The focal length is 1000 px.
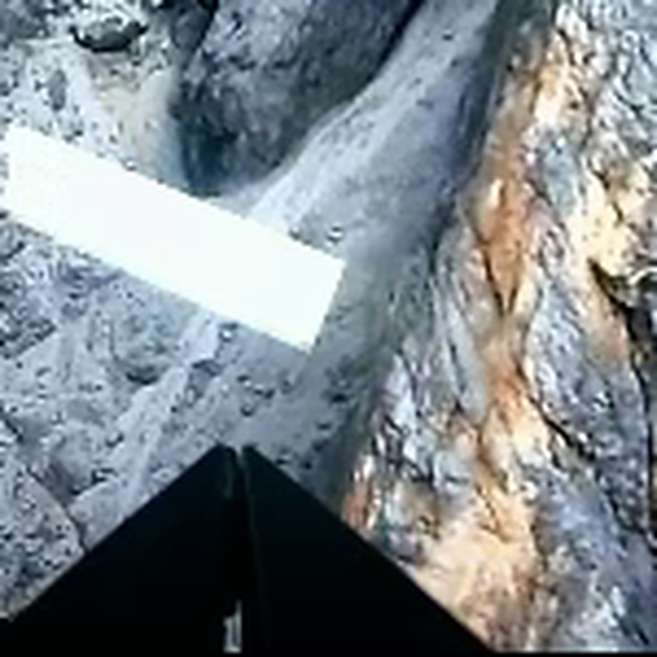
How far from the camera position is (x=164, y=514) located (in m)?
0.131

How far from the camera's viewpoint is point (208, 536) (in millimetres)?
126

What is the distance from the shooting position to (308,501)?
5.50 inches

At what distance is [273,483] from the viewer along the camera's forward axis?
5.73 inches

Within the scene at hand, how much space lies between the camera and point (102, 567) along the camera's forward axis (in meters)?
0.114

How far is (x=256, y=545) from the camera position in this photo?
0.130m

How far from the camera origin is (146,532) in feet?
0.409
